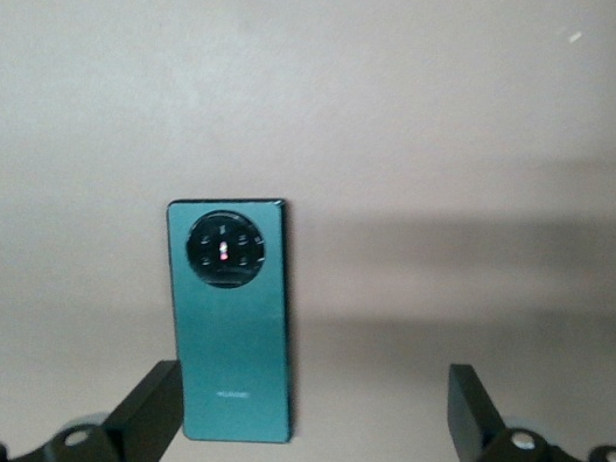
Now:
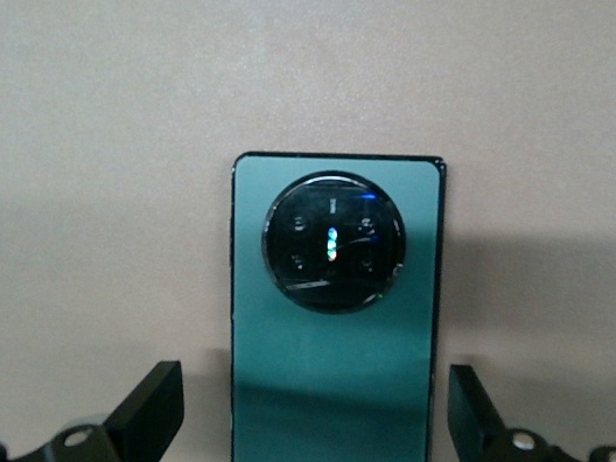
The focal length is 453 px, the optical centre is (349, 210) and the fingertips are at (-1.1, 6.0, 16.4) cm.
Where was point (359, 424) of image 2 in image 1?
[248, 346]
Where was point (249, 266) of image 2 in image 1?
[179, 266]
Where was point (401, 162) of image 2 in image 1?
[260, 203]
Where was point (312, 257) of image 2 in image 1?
[213, 257]
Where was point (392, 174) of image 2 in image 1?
[255, 210]
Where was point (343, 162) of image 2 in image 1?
[227, 205]
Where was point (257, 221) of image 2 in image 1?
[182, 240]
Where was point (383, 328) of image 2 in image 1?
[256, 296]
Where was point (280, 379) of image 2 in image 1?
[202, 326]
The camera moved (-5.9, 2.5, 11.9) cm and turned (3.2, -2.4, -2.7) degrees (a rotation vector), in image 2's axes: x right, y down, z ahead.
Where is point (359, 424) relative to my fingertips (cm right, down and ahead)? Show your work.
Match in image 1: (248, 346)
Lens distortion: small
With the camera's turn undone = (248, 346) rotated by (-3.2, 2.4, 2.7) degrees = (259, 368)
Shift in x = 259 - 359 = -100 px
Pixels from centre = 259 - 349 = -90 px
Depth = (focal length · move right - pixels from centre · move ahead) / shift = (453 · (-5.9) - (-90) · 11.9) / (-100) = (-2672.7 - (-1071)) / (-100) = -1601.7 / (-100) = 16.0 cm
Right of the camera = (x - centre x) · depth / focal length = (359 - 349) · 16.0 / 453 = 0.4 cm
Down from the camera = (y - centre y) · depth / focal length = (424 - 210) · 16.0 / 453 = 7.6 cm
From the fingertips = (right, down, depth) - fingertips = (0.4, 7.6, 16.0) - (-1.1, 6.0, 16.4) = (1.5, 1.6, -0.4) cm
Between the fingers? maybe
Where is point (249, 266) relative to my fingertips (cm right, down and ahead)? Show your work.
Match in image 1: (179, 266)
Lens distortion: small
With the camera's turn undone = (179, 266) rotated by (-3.2, 2.4, 2.7) degrees = (196, 283)
Shift in x = 196 - 249 = -53 px
Pixels from centre = 196 - 349 = -153 px
Depth = (focal length · move right - pixels from centre · move ahead) / shift = (453 · (-5.9) - (-153) · 11.9) / (-53) = (-2672.7 - (-1820.7)) / (-53) = -852 / (-53) = 16.1 cm
Right of the camera = (x - centre x) · depth / focal length = (249 - 349) · 16.1 / 453 = -3.6 cm
Down from the camera = (y - centre y) · depth / focal length = (266 - 210) · 16.1 / 453 = 2.0 cm
From the fingertips = (right, down, depth) - fingertips = (-3.6, 2.0, 16.1) - (-1.1, 6.0, 16.4) = (-2.5, -4.0, -0.3) cm
Between the fingers? no
